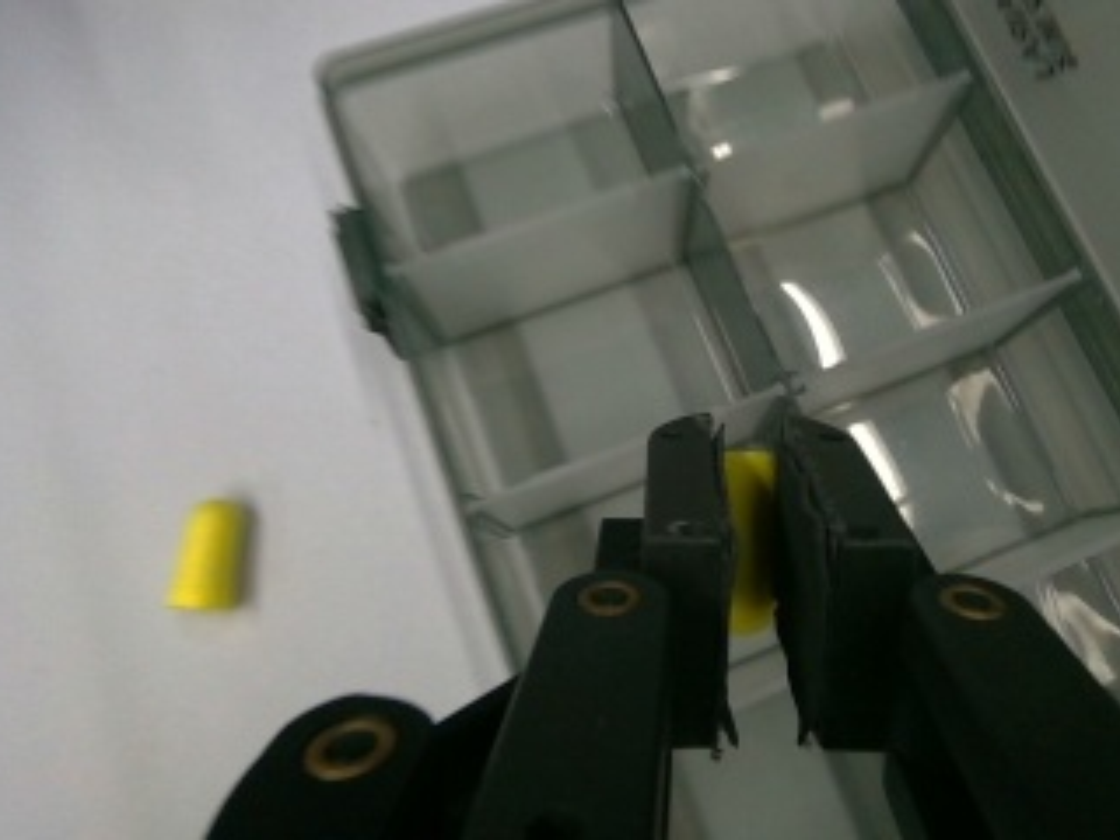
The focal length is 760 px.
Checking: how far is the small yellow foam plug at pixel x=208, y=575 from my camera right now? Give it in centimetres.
16.3 cm
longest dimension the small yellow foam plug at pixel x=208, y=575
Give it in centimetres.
2.3 cm
